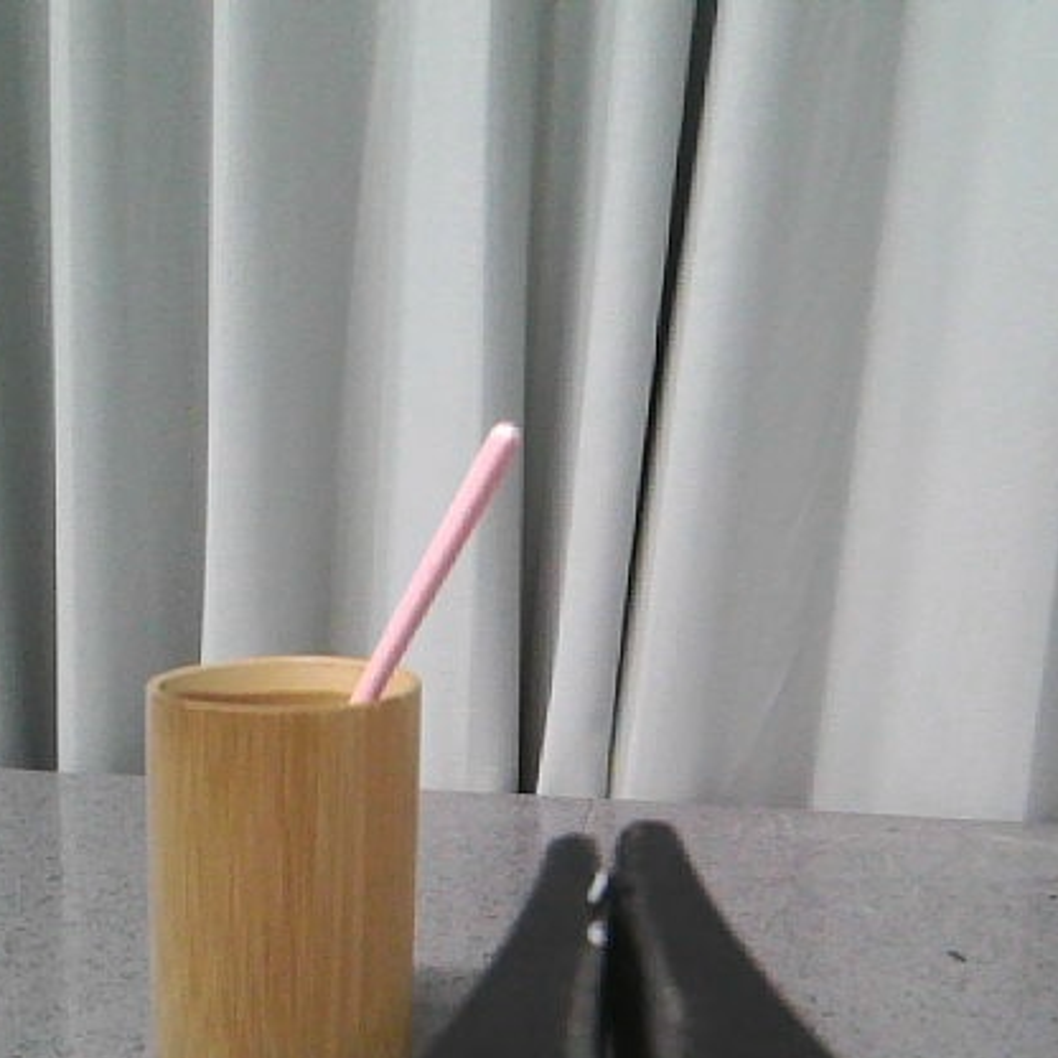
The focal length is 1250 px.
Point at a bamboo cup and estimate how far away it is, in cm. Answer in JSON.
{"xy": [278, 782], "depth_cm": 35.8}
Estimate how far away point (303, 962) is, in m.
0.369
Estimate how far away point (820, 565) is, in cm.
73.6
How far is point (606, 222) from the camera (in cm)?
68.3
